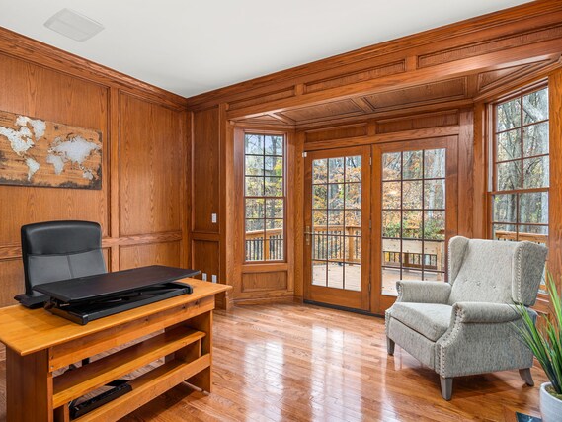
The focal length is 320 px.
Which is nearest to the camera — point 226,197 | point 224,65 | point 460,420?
point 460,420

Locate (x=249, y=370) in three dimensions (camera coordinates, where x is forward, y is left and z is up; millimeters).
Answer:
(2588, 257, -1289)

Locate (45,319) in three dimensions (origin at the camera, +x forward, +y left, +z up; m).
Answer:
(1.53, 1.14, -0.53)

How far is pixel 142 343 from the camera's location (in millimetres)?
2036

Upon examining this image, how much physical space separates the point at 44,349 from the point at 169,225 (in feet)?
9.59

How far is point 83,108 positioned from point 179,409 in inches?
118

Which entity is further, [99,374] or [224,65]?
[224,65]

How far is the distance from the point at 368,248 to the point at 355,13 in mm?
2548

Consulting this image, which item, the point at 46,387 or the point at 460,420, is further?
the point at 460,420

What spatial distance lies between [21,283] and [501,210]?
15.0ft

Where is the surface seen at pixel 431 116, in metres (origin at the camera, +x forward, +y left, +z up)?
(3.67, -1.71, 1.08)

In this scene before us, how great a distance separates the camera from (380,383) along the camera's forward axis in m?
2.40

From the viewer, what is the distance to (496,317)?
220cm

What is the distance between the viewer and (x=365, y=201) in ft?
13.1

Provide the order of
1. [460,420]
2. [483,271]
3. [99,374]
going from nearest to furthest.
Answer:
[99,374] → [460,420] → [483,271]

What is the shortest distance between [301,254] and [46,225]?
2.99 meters

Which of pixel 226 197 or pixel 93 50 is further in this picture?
pixel 226 197

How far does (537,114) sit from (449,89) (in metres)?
0.78

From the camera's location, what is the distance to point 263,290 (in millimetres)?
4407

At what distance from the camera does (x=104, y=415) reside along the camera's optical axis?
1.61 metres

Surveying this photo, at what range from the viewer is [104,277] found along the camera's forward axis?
198 cm

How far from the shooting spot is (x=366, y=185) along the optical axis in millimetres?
4002

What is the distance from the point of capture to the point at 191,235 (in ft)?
14.5
